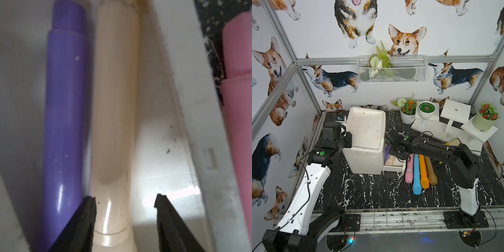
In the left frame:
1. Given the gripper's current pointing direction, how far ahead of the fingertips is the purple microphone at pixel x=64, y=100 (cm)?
5.1
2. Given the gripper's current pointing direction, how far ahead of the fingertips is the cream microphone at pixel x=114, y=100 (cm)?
3.3
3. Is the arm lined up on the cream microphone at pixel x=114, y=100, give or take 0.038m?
no
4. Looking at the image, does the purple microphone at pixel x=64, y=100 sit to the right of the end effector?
no
